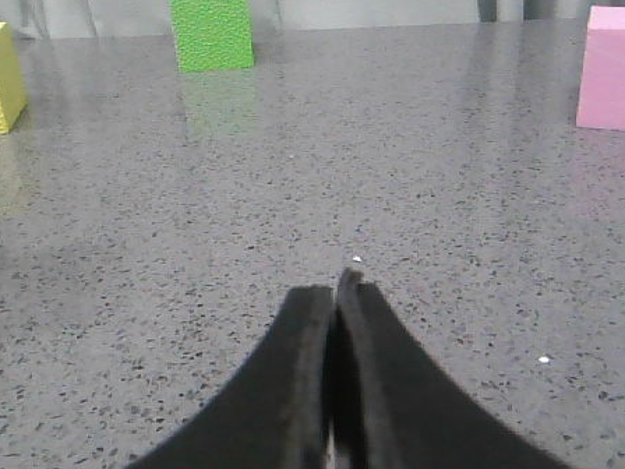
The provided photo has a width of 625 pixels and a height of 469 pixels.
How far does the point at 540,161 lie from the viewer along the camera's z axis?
36.4cm

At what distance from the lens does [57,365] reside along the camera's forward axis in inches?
9.67

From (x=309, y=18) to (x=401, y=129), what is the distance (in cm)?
30.0

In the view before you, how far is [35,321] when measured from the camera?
26.8 centimetres

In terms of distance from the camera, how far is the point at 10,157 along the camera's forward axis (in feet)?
1.368

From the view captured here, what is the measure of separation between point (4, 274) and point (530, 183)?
248mm

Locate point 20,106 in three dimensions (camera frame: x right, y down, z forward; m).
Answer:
(-0.205, -0.090, 0.482)

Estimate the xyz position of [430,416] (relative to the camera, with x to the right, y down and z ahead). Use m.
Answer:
(0.012, 0.019, 0.074)

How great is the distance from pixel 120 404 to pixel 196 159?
192 millimetres

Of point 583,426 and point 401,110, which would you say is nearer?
point 583,426

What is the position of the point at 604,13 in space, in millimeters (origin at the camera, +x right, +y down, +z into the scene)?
(176, -133, 400)

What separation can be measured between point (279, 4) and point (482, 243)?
1.469 ft

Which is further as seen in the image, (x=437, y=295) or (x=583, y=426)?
(x=437, y=295)

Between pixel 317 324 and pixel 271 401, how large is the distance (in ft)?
0.079

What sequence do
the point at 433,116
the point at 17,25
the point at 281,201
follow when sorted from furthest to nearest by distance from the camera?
1. the point at 17,25
2. the point at 433,116
3. the point at 281,201

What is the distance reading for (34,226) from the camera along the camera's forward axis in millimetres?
336

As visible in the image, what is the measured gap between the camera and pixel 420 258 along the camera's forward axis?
28.8cm

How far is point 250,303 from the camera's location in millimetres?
268

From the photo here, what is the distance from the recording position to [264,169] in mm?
376

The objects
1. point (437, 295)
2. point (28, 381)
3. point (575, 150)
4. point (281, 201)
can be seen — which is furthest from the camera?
point (575, 150)

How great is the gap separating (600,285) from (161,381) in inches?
6.52

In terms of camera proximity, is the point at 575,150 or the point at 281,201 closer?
the point at 281,201

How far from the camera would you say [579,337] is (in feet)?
0.783
